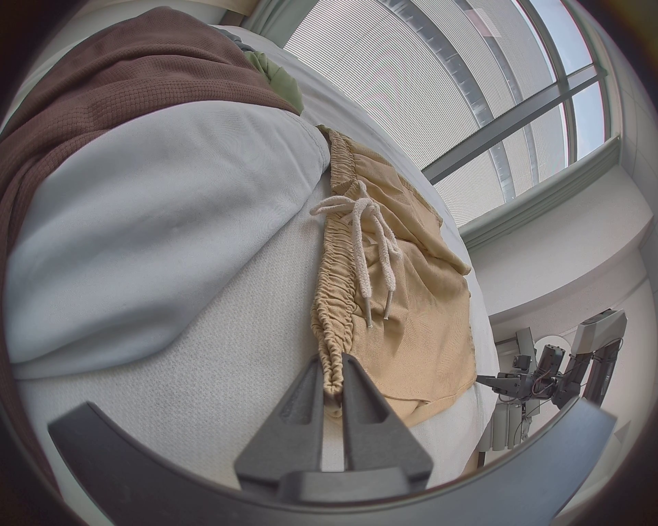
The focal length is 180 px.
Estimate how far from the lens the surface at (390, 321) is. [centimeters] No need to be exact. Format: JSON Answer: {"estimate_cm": 13}
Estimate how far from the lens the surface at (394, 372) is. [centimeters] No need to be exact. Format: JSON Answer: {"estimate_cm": 13}
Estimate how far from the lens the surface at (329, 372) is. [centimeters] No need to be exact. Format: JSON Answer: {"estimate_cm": 7}
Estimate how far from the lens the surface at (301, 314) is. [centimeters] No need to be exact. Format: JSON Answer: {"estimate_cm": 11}
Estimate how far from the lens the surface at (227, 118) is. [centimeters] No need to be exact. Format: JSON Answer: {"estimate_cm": 7}
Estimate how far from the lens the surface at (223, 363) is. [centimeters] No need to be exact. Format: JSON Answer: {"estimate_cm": 7}
